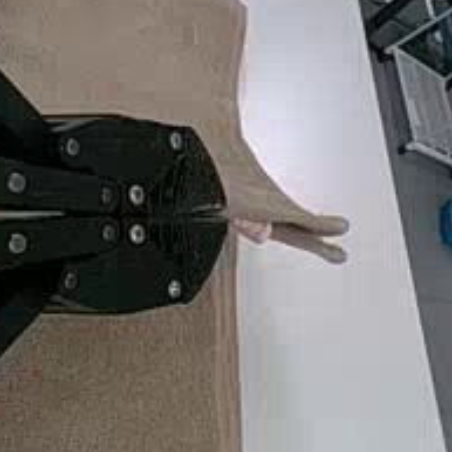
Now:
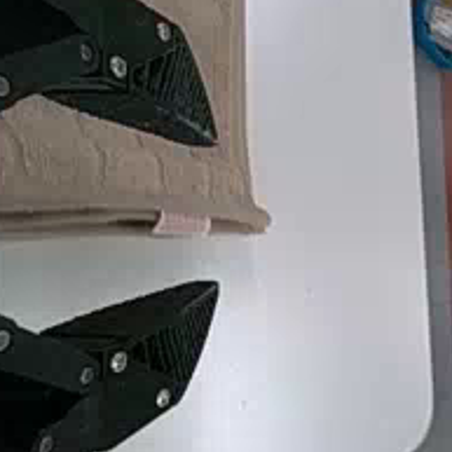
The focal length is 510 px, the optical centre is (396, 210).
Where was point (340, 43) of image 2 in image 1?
[343, 330]
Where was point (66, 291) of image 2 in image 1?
out of view
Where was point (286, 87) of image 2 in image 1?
[290, 394]
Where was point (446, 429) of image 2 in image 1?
out of view
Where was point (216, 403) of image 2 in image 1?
out of view
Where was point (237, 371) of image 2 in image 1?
out of view
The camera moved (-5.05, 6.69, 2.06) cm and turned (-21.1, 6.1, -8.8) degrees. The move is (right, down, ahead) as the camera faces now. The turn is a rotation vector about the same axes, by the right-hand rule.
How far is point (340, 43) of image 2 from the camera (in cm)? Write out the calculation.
In image 1: (343, 330)
Lens distortion: small
Without the rotation = (343, 330) rotated by (21.1, -6.1, 8.8) degrees = (285, 127)
Shift in y = 127 - 43 = 84 px
Pixels from centre = 127 - 210 = -83 px
Depth = (focal length * move down - pixels from centre * move ahead) / shift = (510 * 6.69 - (-83) * 2.06) / 84 = (3411.9 - (-170.98)) / 84 = 3582.88 / 84 = 42.7 cm
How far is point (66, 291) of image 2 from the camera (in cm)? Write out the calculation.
In image 1: out of view, so can't triangulate
Depth ≈ 23.6 cm
